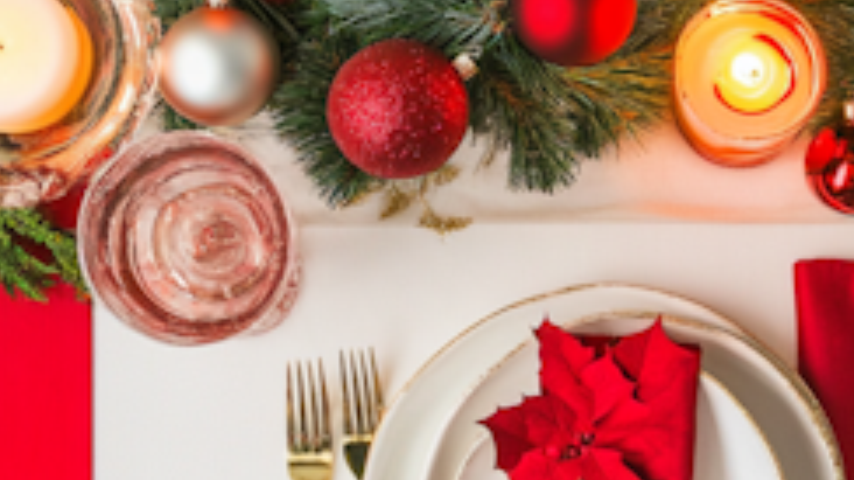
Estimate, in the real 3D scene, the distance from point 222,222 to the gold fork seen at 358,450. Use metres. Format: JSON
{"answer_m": 0.160}
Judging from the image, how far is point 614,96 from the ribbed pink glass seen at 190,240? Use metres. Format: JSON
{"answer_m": 0.240}
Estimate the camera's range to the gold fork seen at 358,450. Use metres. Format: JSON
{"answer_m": 0.916}
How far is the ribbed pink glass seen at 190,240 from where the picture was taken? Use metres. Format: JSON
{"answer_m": 0.857}
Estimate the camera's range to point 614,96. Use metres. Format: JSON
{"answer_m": 0.862}
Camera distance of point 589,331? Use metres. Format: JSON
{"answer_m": 0.905}
